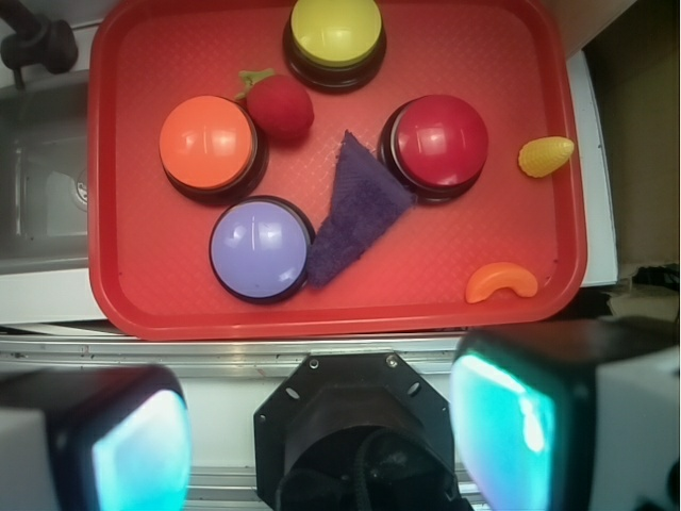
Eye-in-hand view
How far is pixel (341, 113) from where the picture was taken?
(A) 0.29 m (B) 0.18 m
(A)
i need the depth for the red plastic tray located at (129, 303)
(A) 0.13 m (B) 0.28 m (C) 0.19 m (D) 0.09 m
(B)
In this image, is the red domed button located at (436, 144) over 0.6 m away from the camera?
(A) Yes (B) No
(B)
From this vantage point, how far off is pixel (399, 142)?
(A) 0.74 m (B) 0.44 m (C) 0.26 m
(C)
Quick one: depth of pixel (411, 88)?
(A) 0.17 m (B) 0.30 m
(B)
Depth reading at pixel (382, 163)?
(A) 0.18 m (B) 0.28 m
(B)
